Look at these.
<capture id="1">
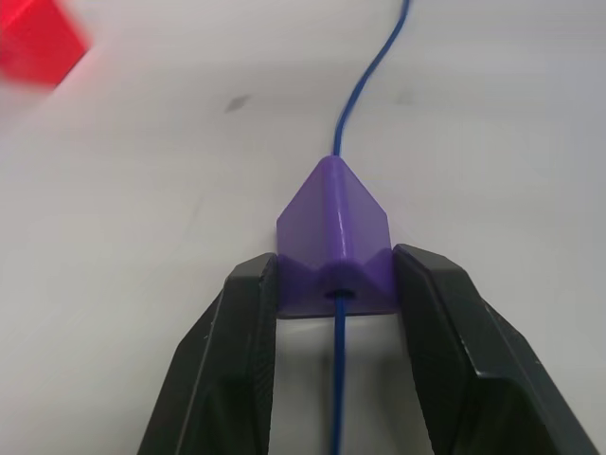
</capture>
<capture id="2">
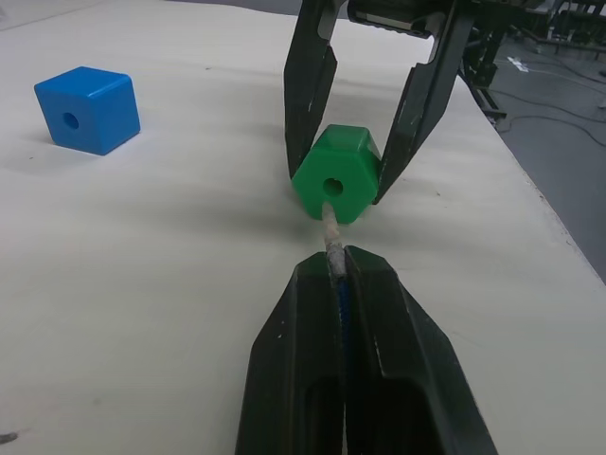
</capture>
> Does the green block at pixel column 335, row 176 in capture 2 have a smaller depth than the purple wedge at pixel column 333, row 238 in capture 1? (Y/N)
N
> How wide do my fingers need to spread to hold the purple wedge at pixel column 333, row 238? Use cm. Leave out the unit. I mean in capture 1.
3.0
